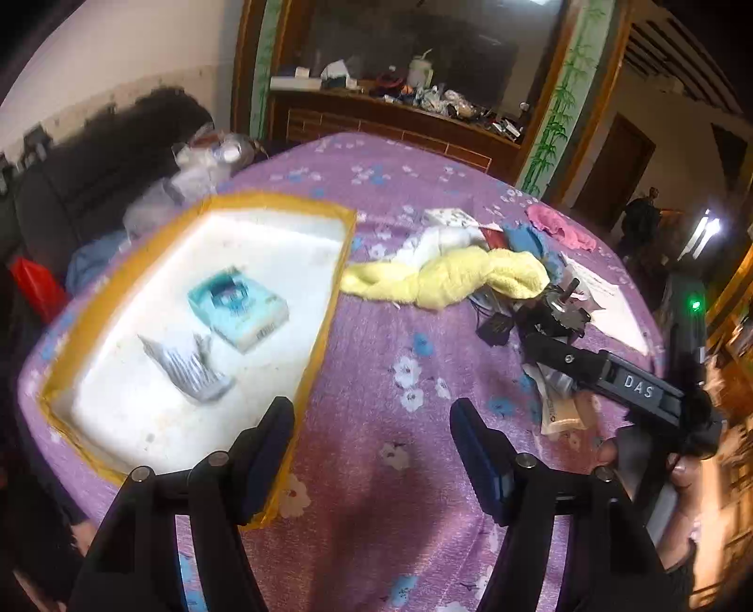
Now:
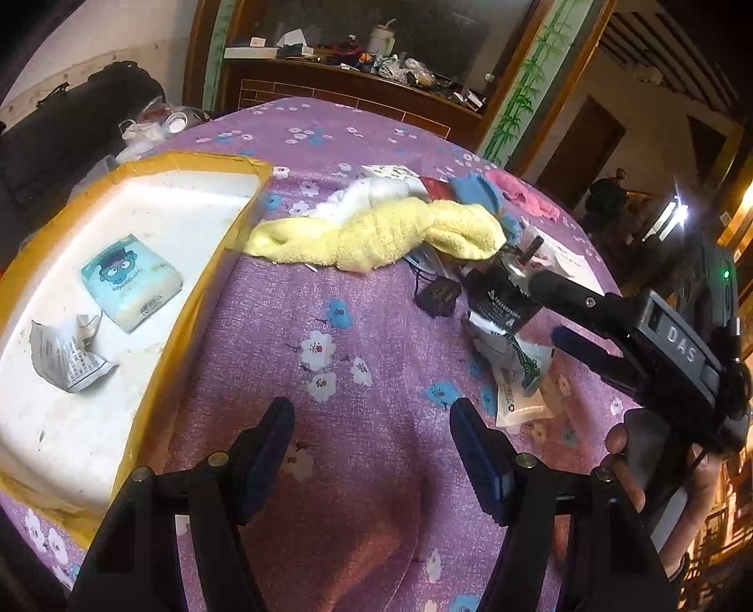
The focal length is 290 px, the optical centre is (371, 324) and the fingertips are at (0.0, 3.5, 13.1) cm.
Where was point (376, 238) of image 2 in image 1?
[449, 282]
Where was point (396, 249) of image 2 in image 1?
[464, 291]
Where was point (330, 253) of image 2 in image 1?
[412, 293]
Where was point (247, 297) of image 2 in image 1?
[346, 327]
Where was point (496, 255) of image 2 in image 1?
[541, 294]
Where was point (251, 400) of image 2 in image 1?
[358, 409]
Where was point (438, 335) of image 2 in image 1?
[496, 361]
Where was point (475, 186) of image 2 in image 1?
[524, 234]
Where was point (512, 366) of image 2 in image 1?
[556, 386]
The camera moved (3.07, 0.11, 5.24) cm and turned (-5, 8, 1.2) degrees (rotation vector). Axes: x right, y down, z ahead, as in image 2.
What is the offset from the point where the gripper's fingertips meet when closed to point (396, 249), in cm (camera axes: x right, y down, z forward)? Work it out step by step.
Same point in image 1: (464, 291)
Lens distortion: too large to triangulate
Depth by eye ≈ 22.0 cm
Right of the camera ≈ 2.0 cm
Down from the camera ≈ -5.8 cm
Offset = (right, down, depth) - fingertips = (2.0, -5.8, 22.0) - (0.0, 3.5, 13.1) = (2.0, -9.3, 8.9) cm
Between the fingers? no
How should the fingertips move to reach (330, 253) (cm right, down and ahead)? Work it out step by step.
Same point in image 1: (412, 293)
Lens distortion: small
Corrected for the turn = (412, 293) rotated by (5, -8, -1.2) degrees = (371, 267)
Disparity in x = 371 - 330 = 41 px
Pixels from centre = 371 - 371 = 0 px
Depth = (focal length · move right - pixels from centre · move ahead) / disparity = (290 · 3.07 - 0 · 5.24) / 41 = (890.3 - 0) / 41 = 890.3 / 41 = 21.7 cm
Right of the camera ≈ -3.2 cm
Down from the camera ≈ -5.5 cm
Offset = (right, down, depth) - fingertips = (-3.2, -5.5, 21.7) - (0.0, 3.5, 13.1) = (-3.2, -9.0, 8.6) cm
Between the fingers? no
